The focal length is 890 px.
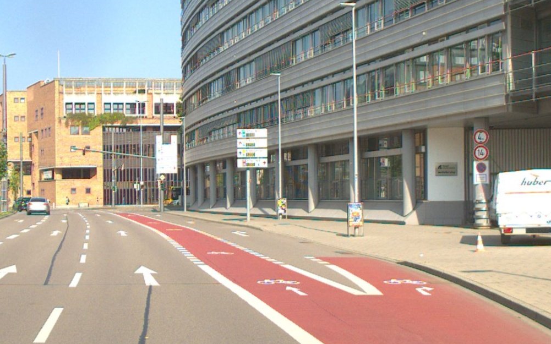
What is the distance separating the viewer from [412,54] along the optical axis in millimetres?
40691

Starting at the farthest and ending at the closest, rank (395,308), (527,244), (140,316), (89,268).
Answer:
(527,244)
(89,268)
(395,308)
(140,316)

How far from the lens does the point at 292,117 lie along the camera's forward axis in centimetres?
5518

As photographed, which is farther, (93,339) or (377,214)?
(377,214)

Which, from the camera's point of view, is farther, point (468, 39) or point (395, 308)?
point (468, 39)

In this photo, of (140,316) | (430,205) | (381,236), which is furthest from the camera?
(430,205)

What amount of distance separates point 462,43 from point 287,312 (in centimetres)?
2688

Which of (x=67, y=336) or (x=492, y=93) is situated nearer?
(x=67, y=336)

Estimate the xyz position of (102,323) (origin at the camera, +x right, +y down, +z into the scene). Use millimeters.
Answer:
(-2138, 1783, 10851)

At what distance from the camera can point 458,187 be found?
42011mm

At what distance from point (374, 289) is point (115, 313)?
544 cm

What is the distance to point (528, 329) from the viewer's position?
1084 cm

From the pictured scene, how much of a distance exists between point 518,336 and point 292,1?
153 feet

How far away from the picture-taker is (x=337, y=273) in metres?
18.9

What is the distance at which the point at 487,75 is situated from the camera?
35.2m

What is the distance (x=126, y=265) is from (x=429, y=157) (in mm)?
24233

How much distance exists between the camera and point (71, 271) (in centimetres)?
1883

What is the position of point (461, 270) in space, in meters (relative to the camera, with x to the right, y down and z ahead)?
(3.75, 1.91, 18.36)

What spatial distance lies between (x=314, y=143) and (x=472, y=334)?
1708 inches

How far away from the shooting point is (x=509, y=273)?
1712 cm

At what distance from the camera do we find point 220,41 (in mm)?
71042

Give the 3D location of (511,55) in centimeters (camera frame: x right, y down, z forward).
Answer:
(872, -410, 3384)

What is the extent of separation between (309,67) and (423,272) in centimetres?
3422
